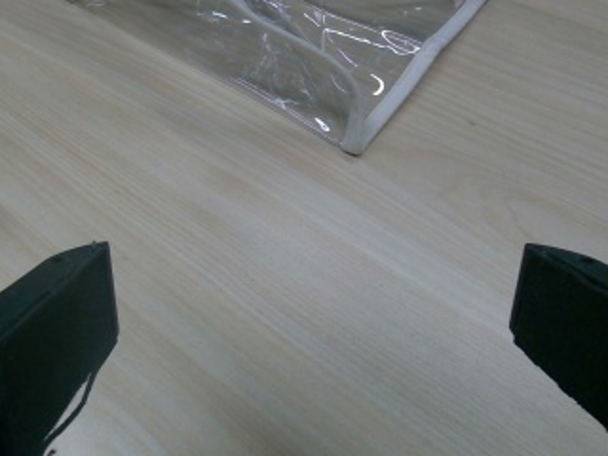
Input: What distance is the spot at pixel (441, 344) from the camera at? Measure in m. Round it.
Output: 0.17
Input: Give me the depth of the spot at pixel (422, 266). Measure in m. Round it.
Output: 0.19
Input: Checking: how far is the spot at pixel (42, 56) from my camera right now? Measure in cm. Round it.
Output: 25
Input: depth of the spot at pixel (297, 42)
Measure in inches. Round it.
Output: 10
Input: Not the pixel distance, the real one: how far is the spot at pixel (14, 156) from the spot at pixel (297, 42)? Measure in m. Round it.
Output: 0.18
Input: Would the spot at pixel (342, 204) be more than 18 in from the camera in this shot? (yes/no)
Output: No.
